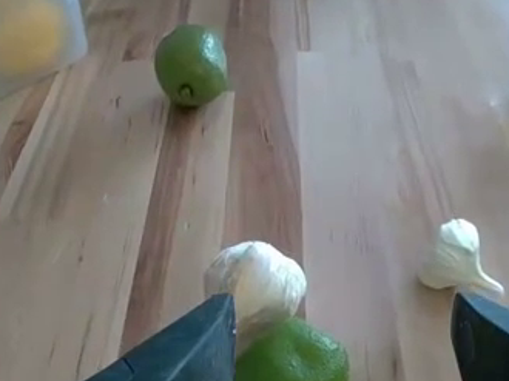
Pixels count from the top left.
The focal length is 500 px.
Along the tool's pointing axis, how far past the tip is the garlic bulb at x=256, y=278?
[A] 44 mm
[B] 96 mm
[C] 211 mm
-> [B] 96 mm
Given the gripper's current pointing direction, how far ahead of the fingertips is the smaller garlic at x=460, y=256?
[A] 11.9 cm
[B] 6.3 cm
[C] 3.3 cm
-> [A] 11.9 cm
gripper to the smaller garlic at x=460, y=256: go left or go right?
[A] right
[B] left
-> [A] right
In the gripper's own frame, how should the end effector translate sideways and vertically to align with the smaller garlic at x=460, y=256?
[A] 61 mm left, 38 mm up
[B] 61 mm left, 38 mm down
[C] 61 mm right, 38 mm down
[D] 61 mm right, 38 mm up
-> [C] 61 mm right, 38 mm down
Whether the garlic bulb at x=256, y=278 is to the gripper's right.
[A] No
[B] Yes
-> [A] No
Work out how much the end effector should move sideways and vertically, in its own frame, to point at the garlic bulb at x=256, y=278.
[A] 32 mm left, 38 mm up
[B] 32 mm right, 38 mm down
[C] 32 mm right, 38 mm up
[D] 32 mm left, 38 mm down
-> [D] 32 mm left, 38 mm down
